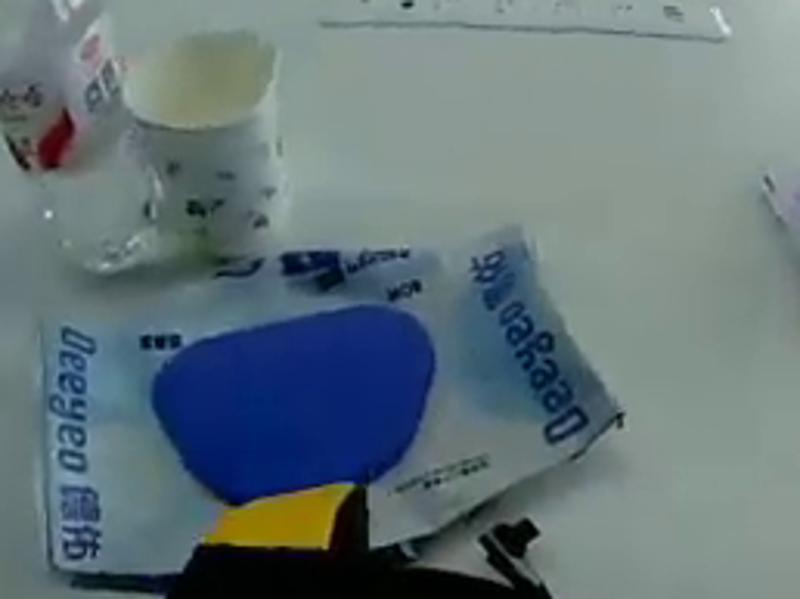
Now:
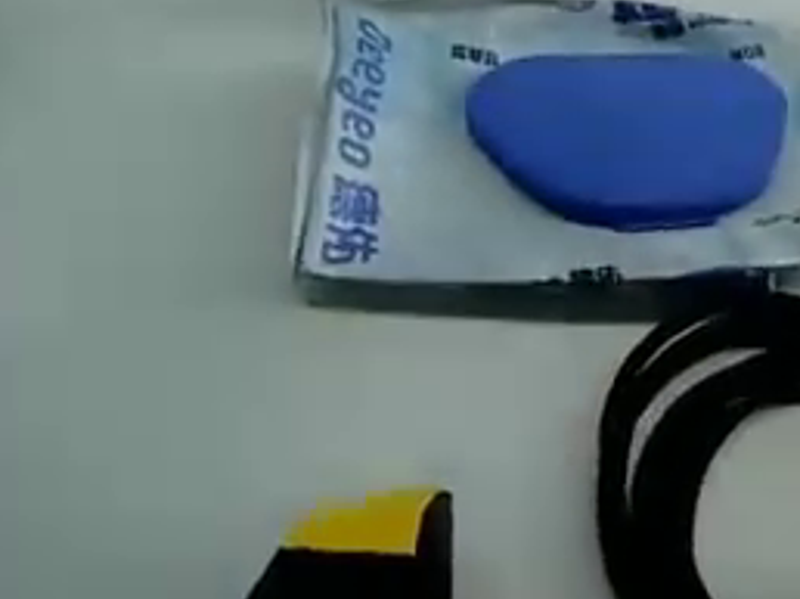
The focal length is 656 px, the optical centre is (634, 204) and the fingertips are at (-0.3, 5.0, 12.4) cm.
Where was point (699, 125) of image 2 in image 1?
[344, 393]
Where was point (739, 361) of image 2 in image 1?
out of view
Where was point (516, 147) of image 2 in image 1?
[192, 443]
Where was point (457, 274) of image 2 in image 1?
[158, 566]
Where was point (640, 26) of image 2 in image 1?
[306, 278]
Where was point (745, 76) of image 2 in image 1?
[395, 322]
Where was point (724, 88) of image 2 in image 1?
[372, 342]
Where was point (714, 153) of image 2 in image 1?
[356, 422]
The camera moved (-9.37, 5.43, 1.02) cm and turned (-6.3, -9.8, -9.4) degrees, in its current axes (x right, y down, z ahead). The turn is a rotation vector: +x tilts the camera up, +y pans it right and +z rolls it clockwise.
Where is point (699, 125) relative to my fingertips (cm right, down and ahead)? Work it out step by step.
Same point in image 1: (344, 393)
Lens distortion: too large to triangulate
Estimated depth ≈ 21.6 cm
Right of the camera = (x - centre x) * depth / focal length = (699 - 634) * 21.6 / 656 = 2.1 cm
Down from the camera = (y - centre y) * depth / focal length = (125 - 204) * 21.6 / 656 = -2.6 cm
From the fingertips = (right, down, depth) - fingertips = (2.1, -2.6, 21.6) - (-0.3, 5.0, 12.4) = (2.4, -7.6, 9.2) cm
If I closed now, would that point be between the fingertips? no
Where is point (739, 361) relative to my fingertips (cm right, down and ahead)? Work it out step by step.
Same point in image 1: out of view, so can't triangulate
Estimated depth ≈ 17.1 cm
Right of the camera = (x - centre x) * depth / focal length = (739 - 634) * 17.1 / 656 = 2.7 cm
Down from the camera = (y - centre y) * depth / focal length = (361 - 204) * 17.1 / 656 = 4.1 cm
From the fingertips = (right, down, depth) - fingertips = (2.7, 4.1, 17.1) - (-0.3, 5.0, 12.4) = (3.0, -0.9, 4.7) cm
If I closed now, would that point be between the fingertips? no
